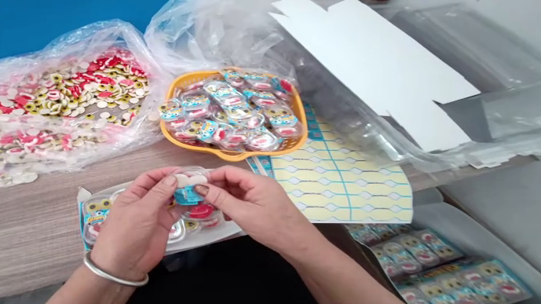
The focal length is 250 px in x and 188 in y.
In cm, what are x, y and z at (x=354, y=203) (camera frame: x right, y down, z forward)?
(12.6, 11.1, 51.2)

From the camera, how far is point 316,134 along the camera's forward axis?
565 millimetres

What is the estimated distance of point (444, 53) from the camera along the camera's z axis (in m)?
0.560

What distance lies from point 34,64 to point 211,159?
40.6 centimetres

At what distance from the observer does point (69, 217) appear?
326mm

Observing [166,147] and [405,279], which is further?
[405,279]

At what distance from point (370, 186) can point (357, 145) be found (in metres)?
0.096

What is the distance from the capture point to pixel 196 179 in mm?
270

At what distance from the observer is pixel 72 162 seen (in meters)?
0.348

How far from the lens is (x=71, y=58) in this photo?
358 mm

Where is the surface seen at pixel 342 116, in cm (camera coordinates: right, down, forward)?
(12.0, -9.0, 52.3)

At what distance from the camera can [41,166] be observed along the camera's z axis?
1.084 ft

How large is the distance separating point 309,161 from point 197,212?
29.0 cm

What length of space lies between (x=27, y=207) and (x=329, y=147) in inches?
22.43

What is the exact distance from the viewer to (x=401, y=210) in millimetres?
555

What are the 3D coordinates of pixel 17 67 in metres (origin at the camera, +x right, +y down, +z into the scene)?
(-0.426, -0.195, 0.288)

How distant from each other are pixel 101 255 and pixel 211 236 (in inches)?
6.67

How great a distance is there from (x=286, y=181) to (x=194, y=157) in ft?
0.550

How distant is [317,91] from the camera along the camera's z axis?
553mm
